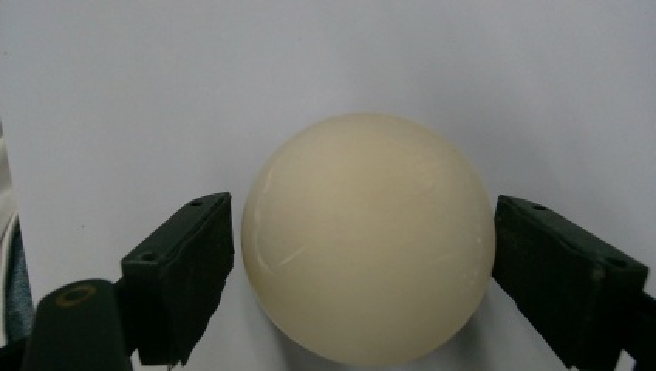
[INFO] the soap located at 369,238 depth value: 79mm
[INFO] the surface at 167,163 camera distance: 123mm
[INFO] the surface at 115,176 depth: 123mm
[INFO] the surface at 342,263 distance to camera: 78mm
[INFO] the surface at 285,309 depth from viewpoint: 80mm
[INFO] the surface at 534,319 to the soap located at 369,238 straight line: 42mm
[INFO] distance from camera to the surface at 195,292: 70mm
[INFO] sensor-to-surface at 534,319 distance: 76mm
